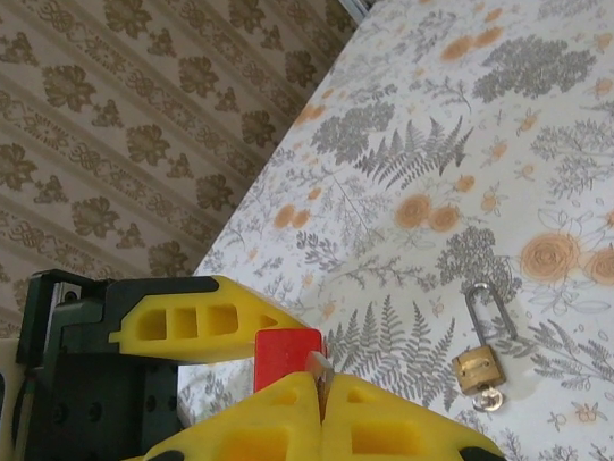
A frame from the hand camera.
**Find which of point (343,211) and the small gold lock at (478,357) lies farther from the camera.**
The more distant is point (343,211).

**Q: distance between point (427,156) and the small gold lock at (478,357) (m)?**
roughly 0.238 metres

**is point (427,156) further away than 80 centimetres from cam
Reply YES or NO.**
NO.

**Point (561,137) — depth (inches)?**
About 14.5 inches.

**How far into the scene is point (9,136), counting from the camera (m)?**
Roughly 0.619 metres.

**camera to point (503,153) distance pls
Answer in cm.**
40.2 centimetres or so.

